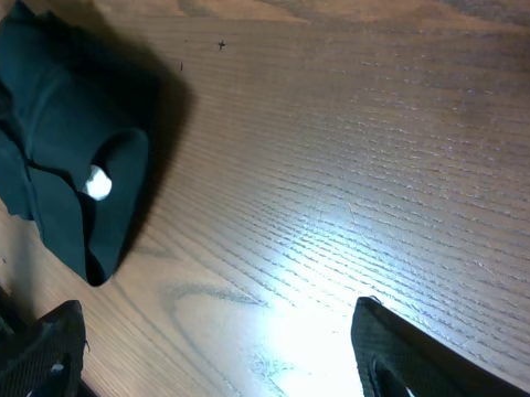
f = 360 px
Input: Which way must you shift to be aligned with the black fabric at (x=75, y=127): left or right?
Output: left
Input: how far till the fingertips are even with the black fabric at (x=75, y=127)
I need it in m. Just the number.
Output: 0.191
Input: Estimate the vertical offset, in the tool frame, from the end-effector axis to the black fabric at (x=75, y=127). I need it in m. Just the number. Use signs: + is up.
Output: 0.008
